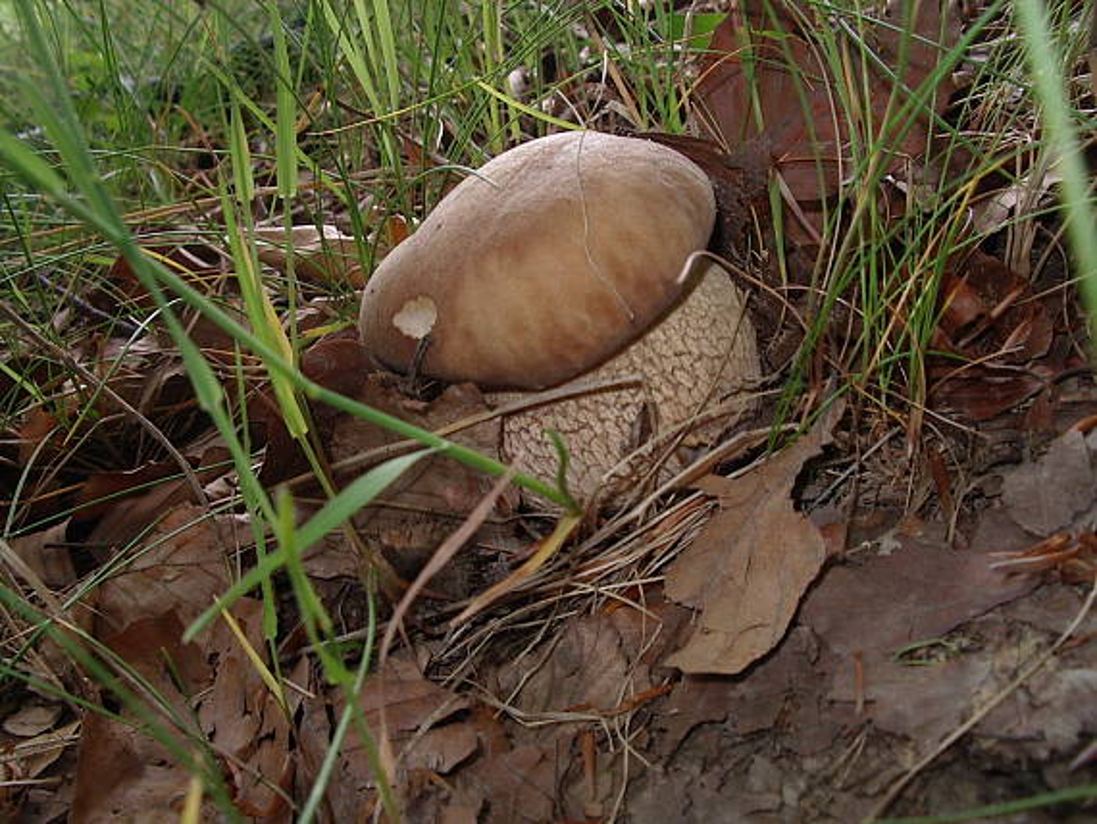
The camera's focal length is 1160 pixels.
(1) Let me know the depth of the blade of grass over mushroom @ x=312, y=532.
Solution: ~223 mm
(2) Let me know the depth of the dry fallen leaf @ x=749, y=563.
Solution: ~291 mm
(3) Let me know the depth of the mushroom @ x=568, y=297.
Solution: ~301 mm
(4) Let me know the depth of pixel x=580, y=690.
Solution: ~292 mm
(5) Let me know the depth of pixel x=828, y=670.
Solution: ~265 mm
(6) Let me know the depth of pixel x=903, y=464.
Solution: ~301 mm
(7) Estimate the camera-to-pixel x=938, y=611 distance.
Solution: ~262 mm
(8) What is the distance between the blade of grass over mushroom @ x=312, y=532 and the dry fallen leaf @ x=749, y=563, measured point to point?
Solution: ~118 mm
